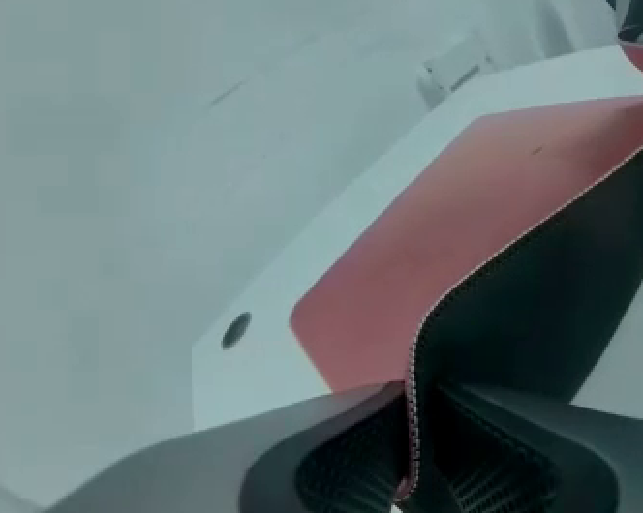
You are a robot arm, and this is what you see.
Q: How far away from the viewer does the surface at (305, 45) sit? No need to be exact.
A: Approximately 0.64 meters.
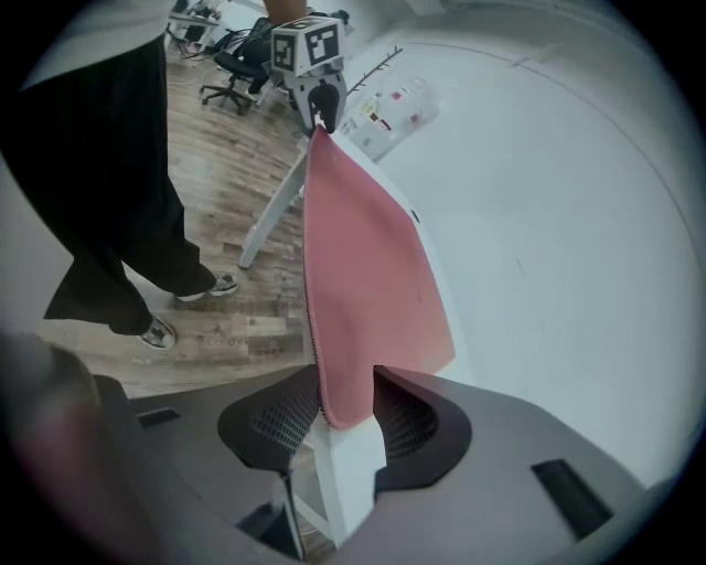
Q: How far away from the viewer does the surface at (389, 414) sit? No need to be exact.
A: Approximately 0.08 meters.
